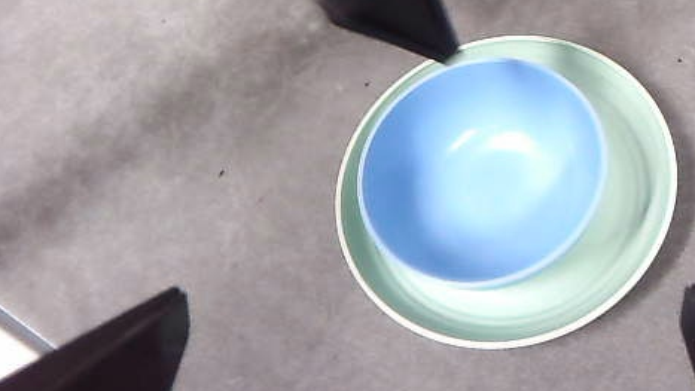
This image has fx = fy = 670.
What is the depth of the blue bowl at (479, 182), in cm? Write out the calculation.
Physical size ≈ 13.3 cm
Opposite edges: (437, 277), (529, 62)
Size in pixels = sqrt((529 - 437)^2 + (277 - 62)^2) = 234 px
Depth = focal length * physical size / size in pixels = 670 * 13.3 / 234 = 38.1 cm
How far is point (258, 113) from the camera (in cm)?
49.5
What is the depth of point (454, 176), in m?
0.423
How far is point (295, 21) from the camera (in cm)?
53.1
